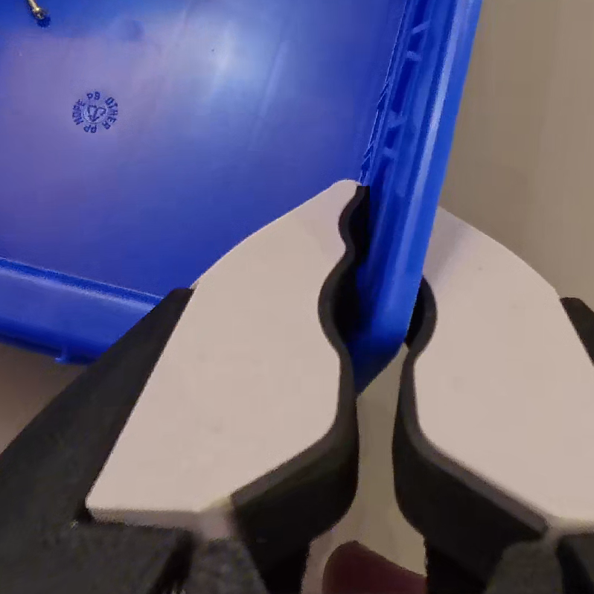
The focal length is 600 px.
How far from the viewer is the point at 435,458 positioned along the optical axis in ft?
0.234

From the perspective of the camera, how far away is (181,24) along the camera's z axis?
206 millimetres

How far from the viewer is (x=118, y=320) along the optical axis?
0.436ft

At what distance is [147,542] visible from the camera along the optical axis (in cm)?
6.8

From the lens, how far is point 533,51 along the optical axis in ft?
0.663

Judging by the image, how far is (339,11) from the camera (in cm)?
20.3

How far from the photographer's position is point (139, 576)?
0.065 metres

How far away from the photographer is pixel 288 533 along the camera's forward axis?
3.00 inches
